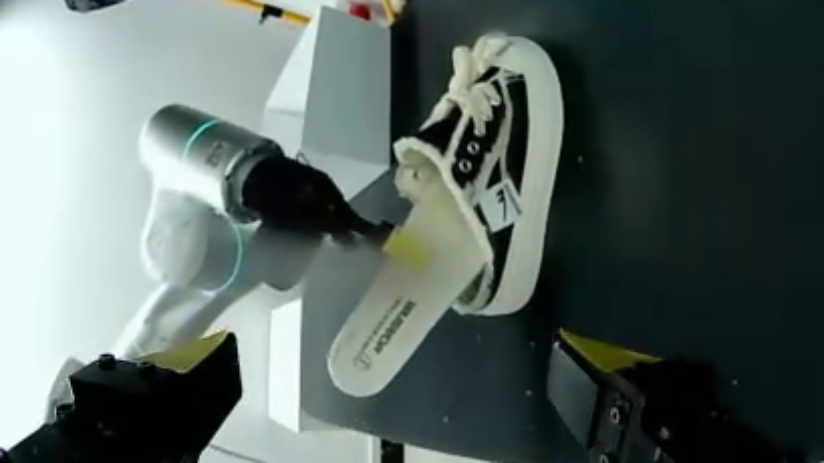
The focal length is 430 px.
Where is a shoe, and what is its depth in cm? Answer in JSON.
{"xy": [490, 137], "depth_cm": 33.8}
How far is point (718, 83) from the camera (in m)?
0.22
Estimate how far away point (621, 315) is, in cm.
26.4
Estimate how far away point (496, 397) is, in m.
0.35
